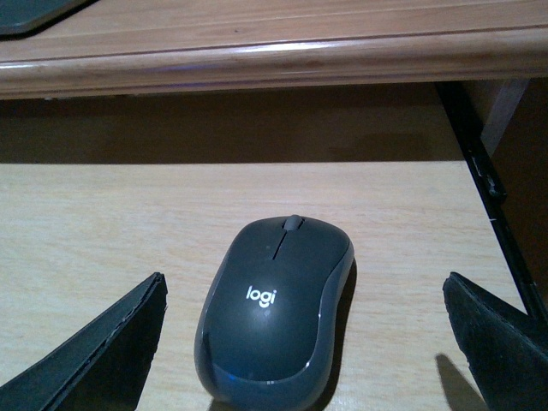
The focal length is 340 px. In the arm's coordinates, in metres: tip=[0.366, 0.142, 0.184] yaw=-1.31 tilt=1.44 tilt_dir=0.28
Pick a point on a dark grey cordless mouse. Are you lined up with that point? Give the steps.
Dark grey cordless mouse: at (276, 308)
Where the gripper would land if it went straight down: (308, 340)
Offset right in the image: about -0.010 m
Offset up in the image: about 0.010 m
Image right, in the arm's axes = (cos(yaw), sin(yaw)) = (cos(-1.31), sin(-1.31)) = (0.258, -0.966)
Image up, in the arm's axes = (-sin(yaw), cos(yaw)) = (0.966, 0.258)
Move = offset right * image right + offset up * image up = -0.010 * (0.258, -0.966) + 0.010 * (0.966, 0.258) = (0.007, 0.012) m
Goal = tip + move = (0.366, 0.142) + (0.007, 0.012) = (0.373, 0.154) m
Length of the move = sqrt(0.007^2 + 0.012^2) = 0.014 m
Lined up (within 0.02 m)? 0.014 < 0.02, so yes
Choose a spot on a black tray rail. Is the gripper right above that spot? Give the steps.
Black tray rail: at (488, 188)
Where the gripper would land if it went straight down: (308, 340)
Offset right in the image: about 0.109 m
Offset up in the image: about 0.095 m
Image right, in the arm's axes = (cos(yaw), sin(yaw)) = (cos(-1.31), sin(-1.31)) = (0.258, -0.966)
Image up, in the arm's axes = (-sin(yaw), cos(yaw)) = (0.966, 0.258)
Move = offset right * image right + offset up * image up = 0.109 * (0.258, -0.966) + 0.095 * (0.966, 0.258) = (0.120, -0.081) m
Goal = tip + move = (0.366, 0.142) + (0.120, -0.081) = (0.486, 0.061) m
Length of the move = sqrt(0.120^2 + (-0.081)^2) = 0.145 m
Lined up (within 0.02 m)? 0.145 >= 0.02, so no
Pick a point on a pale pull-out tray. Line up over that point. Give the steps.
Pale pull-out tray: at (103, 223)
Where the gripper would land if it went straight down: (308, 340)
Offset right in the image: about -0.126 m
Offset up in the image: about 0.102 m
Image right, in the arm's axes = (cos(yaw), sin(yaw)) = (cos(-1.31), sin(-1.31)) = (0.258, -0.966)
Image up, in the arm's axes = (-sin(yaw), cos(yaw)) = (0.966, 0.258)
Move = offset right * image right + offset up * image up = -0.126 * (0.258, -0.966) + 0.102 * (0.966, 0.258) = (0.066, 0.148) m
Goal = tip + move = (0.366, 0.142) + (0.066, 0.148) = (0.432, 0.290) m
Length of the move = sqrt(0.066^2 + 0.148^2) = 0.162 m
Lined up before moving (within 0.02 m)? 0.162 >= 0.02, so no
